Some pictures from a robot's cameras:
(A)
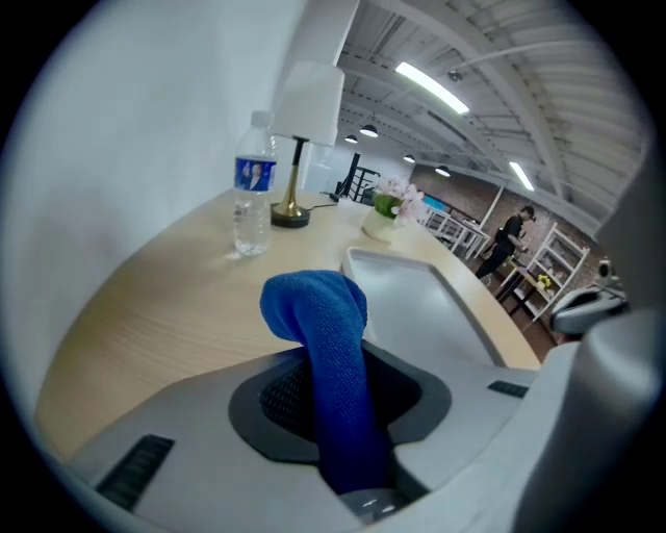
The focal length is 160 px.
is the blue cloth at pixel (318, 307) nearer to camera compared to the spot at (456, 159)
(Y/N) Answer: Y
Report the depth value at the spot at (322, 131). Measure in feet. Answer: Around 0.9 ft
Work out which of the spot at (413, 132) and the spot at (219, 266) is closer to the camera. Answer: The spot at (219, 266)
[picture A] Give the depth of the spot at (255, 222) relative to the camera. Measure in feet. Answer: Around 0.8 ft
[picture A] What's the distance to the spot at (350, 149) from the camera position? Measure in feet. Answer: Around 15.2 ft
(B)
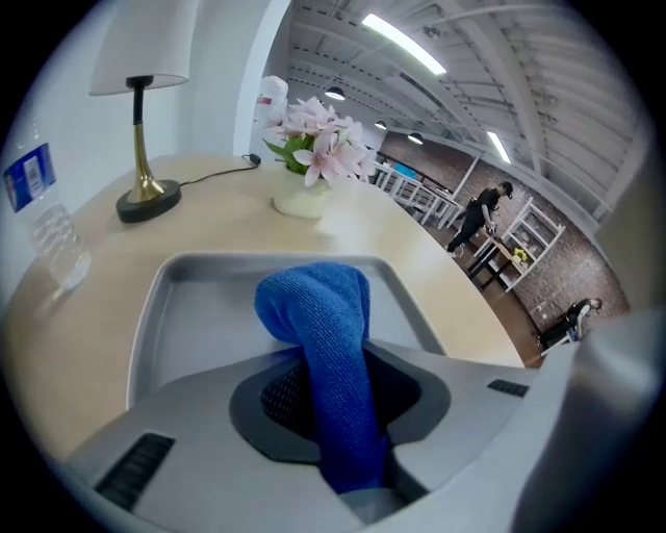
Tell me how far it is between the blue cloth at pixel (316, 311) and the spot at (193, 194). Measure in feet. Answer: Around 1.2 ft
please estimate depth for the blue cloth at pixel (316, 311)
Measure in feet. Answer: Around 0.3 ft
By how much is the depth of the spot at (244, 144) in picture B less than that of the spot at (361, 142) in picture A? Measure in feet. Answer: 12.1 ft
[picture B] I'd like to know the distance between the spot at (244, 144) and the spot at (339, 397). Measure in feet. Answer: Around 4.7 ft
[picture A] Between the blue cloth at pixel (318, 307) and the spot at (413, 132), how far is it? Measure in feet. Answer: Around 20.9 ft
